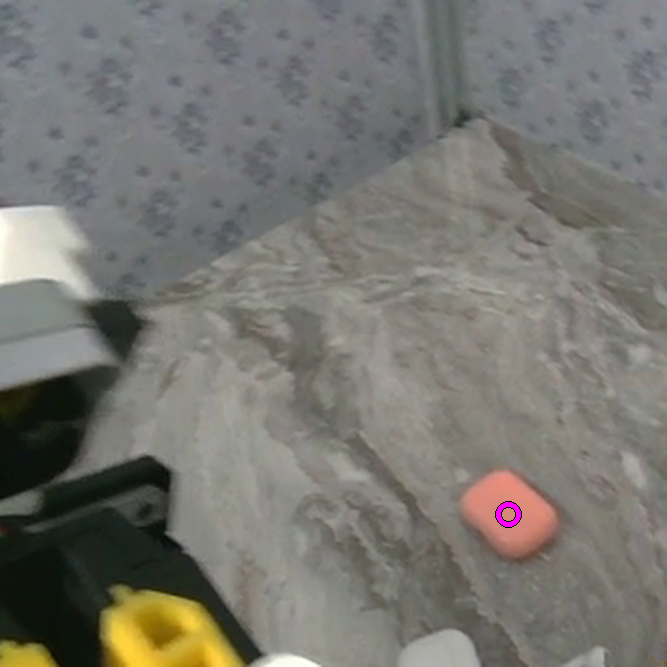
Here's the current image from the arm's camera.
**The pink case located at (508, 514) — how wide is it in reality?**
approx. 0.061 m

